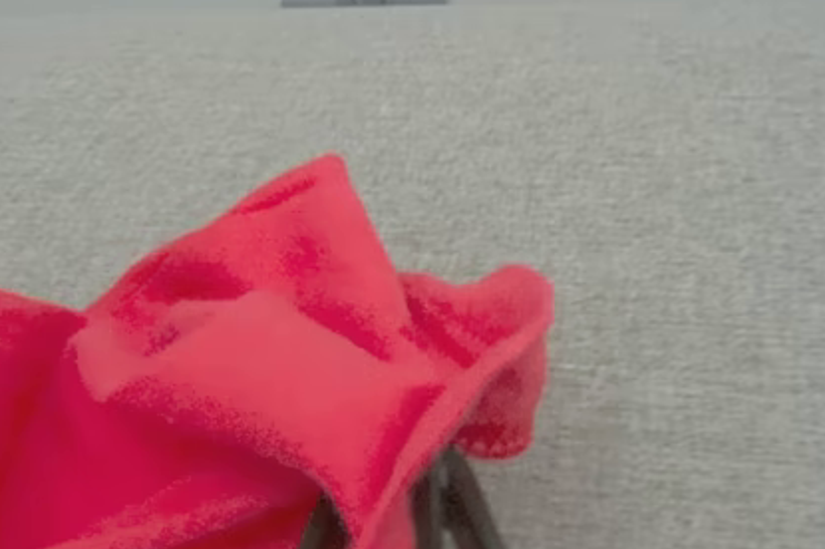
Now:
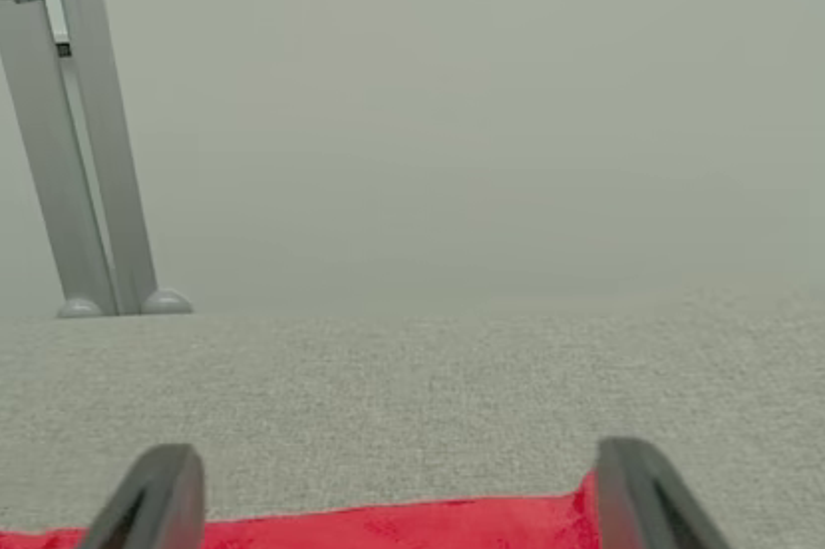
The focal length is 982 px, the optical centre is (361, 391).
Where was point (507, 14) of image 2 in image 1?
out of view
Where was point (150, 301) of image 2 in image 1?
out of view
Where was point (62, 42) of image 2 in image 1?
out of view
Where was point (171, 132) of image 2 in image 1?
out of view
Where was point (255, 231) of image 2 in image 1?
out of view
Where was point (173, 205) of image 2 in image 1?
out of view
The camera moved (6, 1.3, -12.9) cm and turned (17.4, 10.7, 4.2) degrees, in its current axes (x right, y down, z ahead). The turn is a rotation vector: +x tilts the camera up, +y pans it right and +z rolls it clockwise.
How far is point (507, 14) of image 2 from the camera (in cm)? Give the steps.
Same point in image 1: out of view, so can't triangulate
Depth: about 68.4 cm
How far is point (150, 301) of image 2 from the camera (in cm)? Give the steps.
Same point in image 1: out of view, so can't triangulate
Depth: about 79.9 cm
